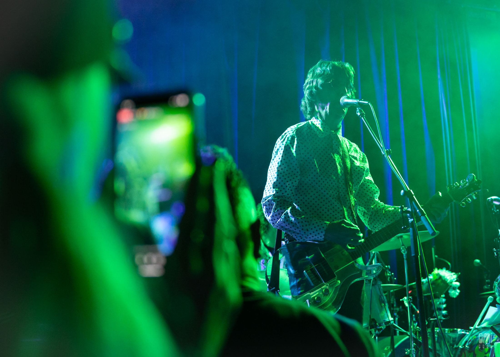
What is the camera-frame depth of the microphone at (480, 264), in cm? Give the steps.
Edges: (473, 263), (489, 269)
True span across the line of sight ≈ 16.5 cm
Span in the image = √((489 - 473)² + (269 - 263)²) = 17 px
Focal length ≈ 410 px
Distance from the camera = focal length × true span / span in the image = 410 × 16.5 / 17 = 397.9 cm
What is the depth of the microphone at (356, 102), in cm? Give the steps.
Edges: (340, 102), (369, 102)
True span across the line of sight ≈ 15.4 cm
Span in the image = 369 - 340 = 29 px
Distance from the camera = focal length × true span / span in the image = 410 × 15.4 / 29 = 217.7 cm
